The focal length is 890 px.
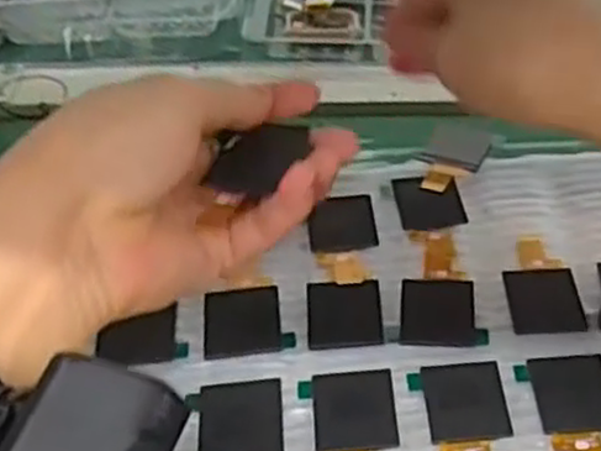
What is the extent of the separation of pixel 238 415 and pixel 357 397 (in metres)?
0.040

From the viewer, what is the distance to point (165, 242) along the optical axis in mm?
277

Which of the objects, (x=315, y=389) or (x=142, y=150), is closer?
(x=142, y=150)

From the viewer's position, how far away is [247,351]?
325mm

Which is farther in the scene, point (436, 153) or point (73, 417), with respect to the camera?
point (436, 153)

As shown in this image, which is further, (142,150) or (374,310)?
(374,310)

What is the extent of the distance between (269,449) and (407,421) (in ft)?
0.153

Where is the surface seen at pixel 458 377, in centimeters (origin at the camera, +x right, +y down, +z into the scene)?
(5.5, 5.3, 30.7)

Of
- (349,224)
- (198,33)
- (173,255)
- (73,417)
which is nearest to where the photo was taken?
(73,417)

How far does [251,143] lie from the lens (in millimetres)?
338

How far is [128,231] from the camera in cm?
26.4

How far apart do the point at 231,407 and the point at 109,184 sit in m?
0.091

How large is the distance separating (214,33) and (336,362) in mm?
371

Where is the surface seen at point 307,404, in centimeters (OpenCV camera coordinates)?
(0.3, 6.1, 30.5)

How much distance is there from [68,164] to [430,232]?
0.161 meters

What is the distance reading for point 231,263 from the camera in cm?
30.3

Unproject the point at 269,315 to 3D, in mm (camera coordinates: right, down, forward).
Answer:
(-11, 34, 337)

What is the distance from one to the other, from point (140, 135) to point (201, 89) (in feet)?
0.104

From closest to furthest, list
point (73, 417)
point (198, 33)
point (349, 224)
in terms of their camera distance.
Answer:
point (73, 417) → point (349, 224) → point (198, 33)

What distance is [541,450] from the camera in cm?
28.3

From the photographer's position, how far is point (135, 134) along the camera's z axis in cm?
26.7

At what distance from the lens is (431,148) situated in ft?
1.343

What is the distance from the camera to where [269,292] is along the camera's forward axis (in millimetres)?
345
